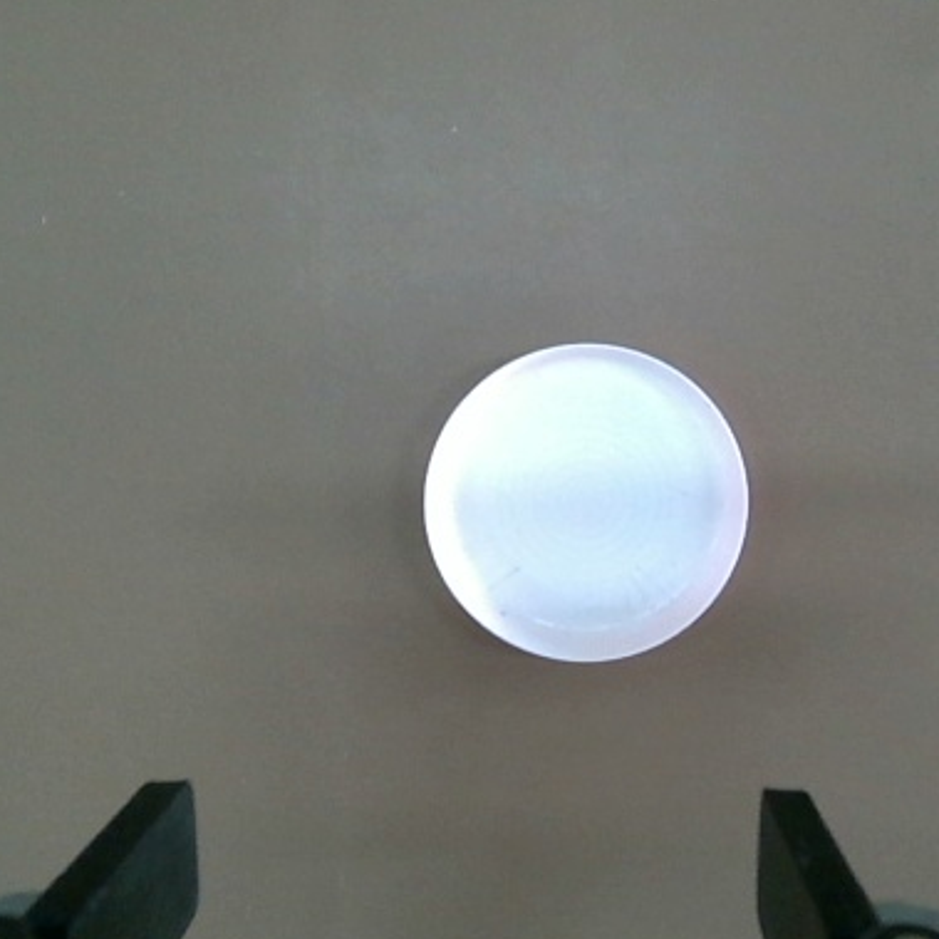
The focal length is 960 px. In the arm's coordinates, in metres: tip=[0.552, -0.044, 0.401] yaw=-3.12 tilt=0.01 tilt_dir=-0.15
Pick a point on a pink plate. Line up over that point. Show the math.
Pink plate: pixel (588, 499)
Spot straight below the gripper: (532, 487)
Error right in the image ≈ 0.032 m
Error up in the image ≈ -0.008 m
Image right, in the arm's axes = (cos(yaw), sin(yaw)) = (cos(-3.12), sin(-3.12)) = (-1.000, -0.022)
Image up, in the arm's axes = (-sin(yaw), cos(yaw)) = (0.022, -1.000)
Move = error right × image right + error up × image up = 0.032 × (-1.000, -0.022) + (-0.008) × (0.022, -1.000) = (-0.032, 0.007) m
Goal = tip + move = (0.552, -0.044) + (-0.032, 0.007) = (0.520, -0.037) m
Distance to move = √((-0.032)² + 0.007²) = 0.033 m
Lined up already (within 0.02 m)? 0.033 ≥ 0.02, so no
